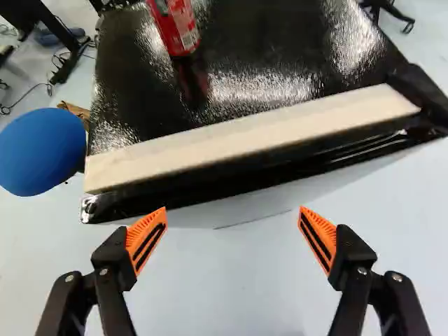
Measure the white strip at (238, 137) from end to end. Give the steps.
Actual size ≈ 41.9 cm
Edges: (85, 175), (403, 97)
Size in pixels = √((403 - 85)² + (175 - 97)²) = 327 px
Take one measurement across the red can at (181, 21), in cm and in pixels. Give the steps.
Actual size ≈ 5.3 cm
Edges: (159, 30), (194, 16)
Size in pixels = √((194 - 159)² + (30 - 16)²) = 38 px
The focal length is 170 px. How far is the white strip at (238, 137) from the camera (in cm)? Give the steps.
Distance = focal length × actual size / size in pixels = 170 × 41.9 / 327 = 21.8 cm
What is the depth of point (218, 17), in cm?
29.4
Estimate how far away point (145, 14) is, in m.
0.315
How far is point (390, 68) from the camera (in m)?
0.226
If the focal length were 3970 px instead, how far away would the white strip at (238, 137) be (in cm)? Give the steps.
Distance = focal length × actual size / size in pixels = 3970 × 41.9 / 327 = 508.7 cm
